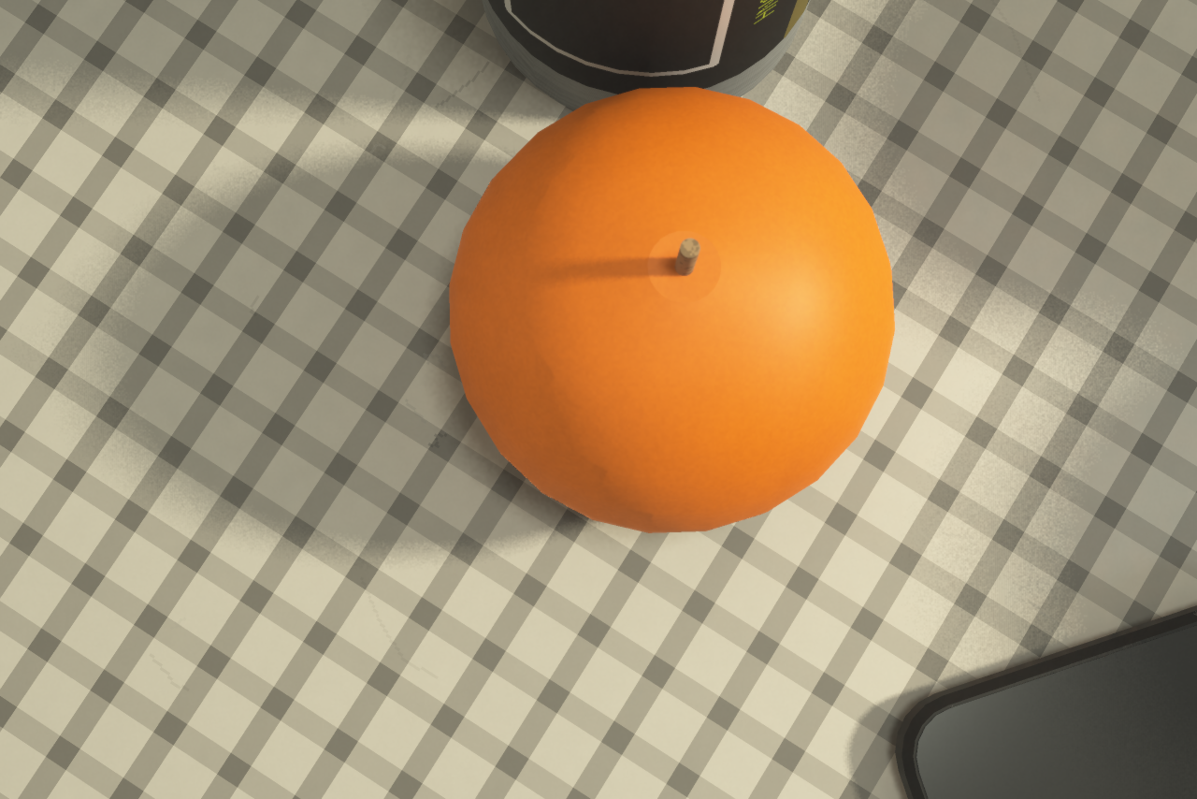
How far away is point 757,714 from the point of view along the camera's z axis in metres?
0.235

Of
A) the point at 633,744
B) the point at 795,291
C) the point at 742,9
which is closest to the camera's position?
the point at 795,291

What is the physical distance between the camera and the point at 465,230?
0.678 feet

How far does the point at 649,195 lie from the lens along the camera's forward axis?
185 mm

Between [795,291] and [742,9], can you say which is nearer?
[795,291]

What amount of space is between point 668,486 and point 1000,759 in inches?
3.16

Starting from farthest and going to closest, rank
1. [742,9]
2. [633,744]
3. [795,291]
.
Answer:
[633,744], [742,9], [795,291]

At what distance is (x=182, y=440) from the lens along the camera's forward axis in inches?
9.46

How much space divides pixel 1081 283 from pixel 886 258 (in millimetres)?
62

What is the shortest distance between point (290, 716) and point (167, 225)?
8.7 centimetres

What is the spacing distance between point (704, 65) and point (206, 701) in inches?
5.23

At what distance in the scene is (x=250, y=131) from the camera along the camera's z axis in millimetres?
248

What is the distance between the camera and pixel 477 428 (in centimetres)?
24.1

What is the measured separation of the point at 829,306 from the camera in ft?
0.613

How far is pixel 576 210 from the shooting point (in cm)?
18.6

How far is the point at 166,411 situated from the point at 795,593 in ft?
0.367

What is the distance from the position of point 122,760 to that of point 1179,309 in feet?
0.643

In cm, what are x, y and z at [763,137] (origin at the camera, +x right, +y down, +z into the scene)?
(2.3, -3.6, 19.2)

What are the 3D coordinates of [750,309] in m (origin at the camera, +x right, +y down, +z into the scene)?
(0.020, -0.012, 0.183)

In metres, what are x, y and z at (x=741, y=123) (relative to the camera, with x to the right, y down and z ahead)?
(0.020, -0.038, 0.193)

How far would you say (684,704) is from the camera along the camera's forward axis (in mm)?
235

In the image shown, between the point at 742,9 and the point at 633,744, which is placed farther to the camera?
the point at 633,744
